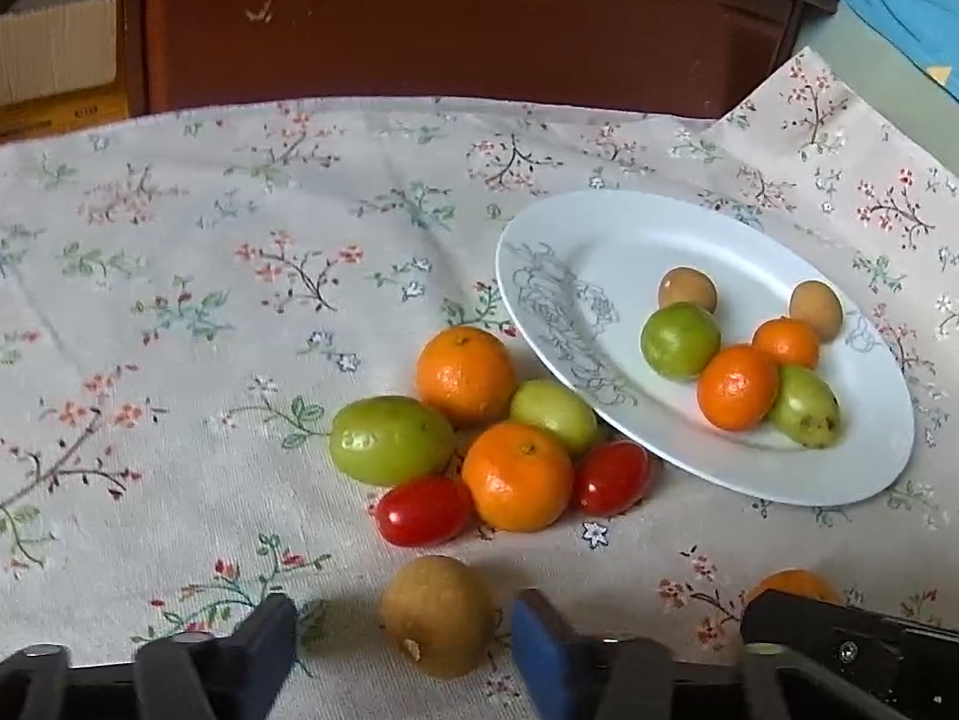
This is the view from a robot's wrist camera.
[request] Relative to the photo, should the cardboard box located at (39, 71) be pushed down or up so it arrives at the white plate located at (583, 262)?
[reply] down
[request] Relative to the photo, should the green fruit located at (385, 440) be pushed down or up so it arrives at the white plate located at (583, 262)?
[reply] up
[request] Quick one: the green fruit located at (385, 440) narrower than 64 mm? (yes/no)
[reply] Yes.
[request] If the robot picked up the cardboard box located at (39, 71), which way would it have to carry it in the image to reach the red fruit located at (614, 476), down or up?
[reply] down
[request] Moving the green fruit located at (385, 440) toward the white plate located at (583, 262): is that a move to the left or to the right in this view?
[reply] right
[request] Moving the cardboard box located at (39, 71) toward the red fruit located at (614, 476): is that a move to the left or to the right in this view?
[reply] right
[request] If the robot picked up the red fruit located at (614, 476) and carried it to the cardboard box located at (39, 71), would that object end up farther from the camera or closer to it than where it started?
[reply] farther
